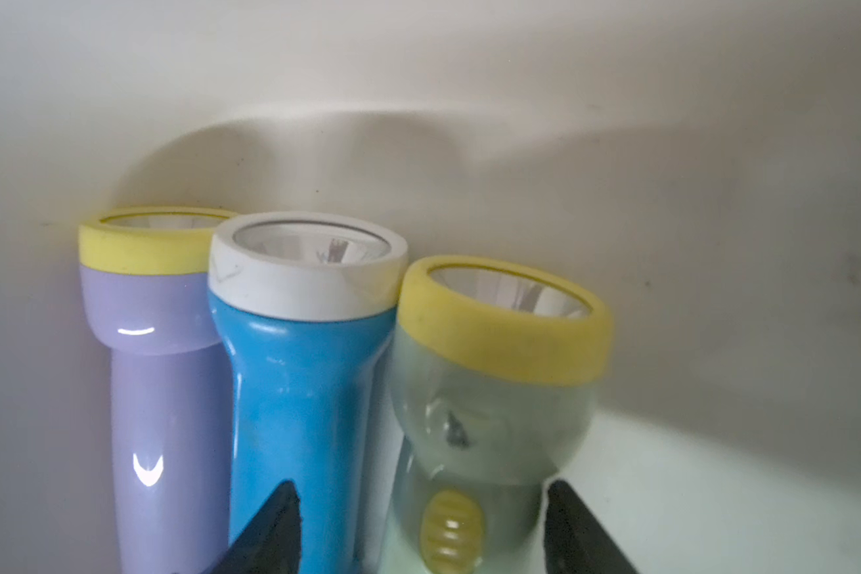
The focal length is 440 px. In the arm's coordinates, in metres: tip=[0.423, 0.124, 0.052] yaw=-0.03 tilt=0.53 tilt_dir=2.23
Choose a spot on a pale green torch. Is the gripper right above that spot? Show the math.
Pale green torch: at (485, 402)
Going straight down, the gripper lands at: (426, 504)
Error right in the picture ~ 0.015 m
Error up in the picture ~ 0.026 m
Picture right, in the arm's axes = (cos(yaw), sin(yaw)) = (cos(-0.03), sin(-0.03)) = (1.000, -0.030)
Picture up, in the arm's axes = (-sin(yaw), cos(yaw)) = (0.030, 1.000)
Move = error right * picture right + error up * picture up = 0.015 * (1.000, -0.030) + 0.026 * (0.030, 1.000) = (0.016, 0.026) m
Target = tip + move = (0.423, 0.124) + (0.016, 0.026) = (0.439, 0.150) m
Length of the move = sqrt(0.016**2 + 0.026**2) = 0.031 m
Lined up (within 0.02 m)? 0.031 >= 0.02, so no
